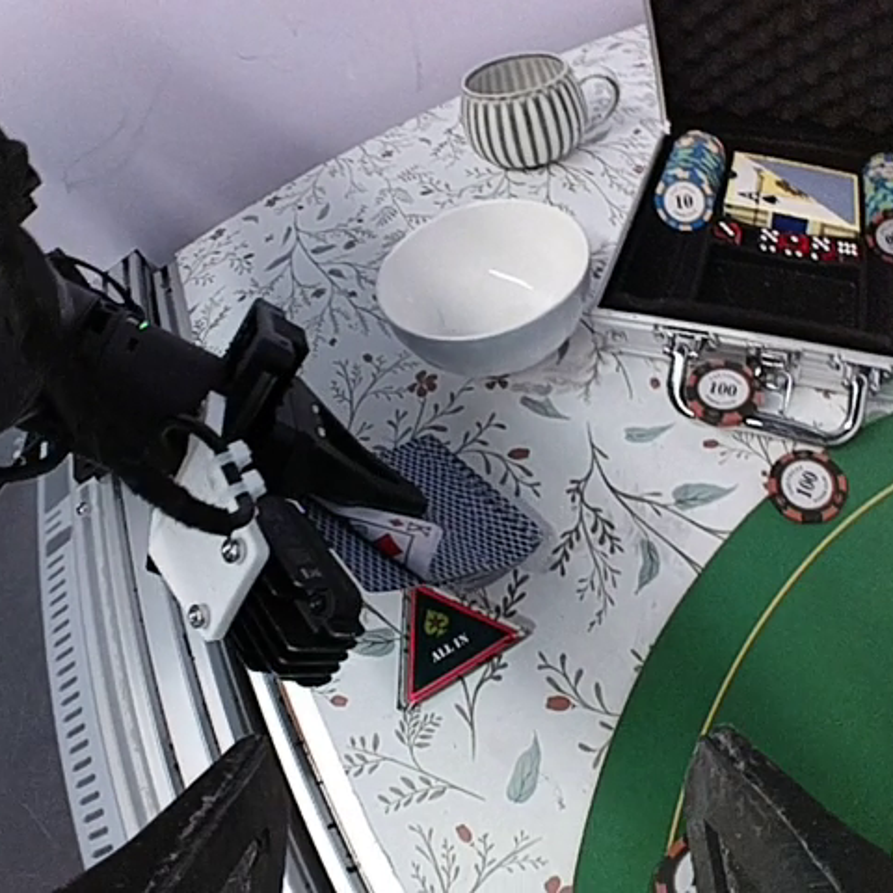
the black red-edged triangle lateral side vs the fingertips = Left.
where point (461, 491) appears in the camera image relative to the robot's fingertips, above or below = Above.
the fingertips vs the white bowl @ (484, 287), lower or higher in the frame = Lower.
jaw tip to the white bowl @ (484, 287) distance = 12.8 inches.
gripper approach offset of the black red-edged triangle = 6.1 inches.
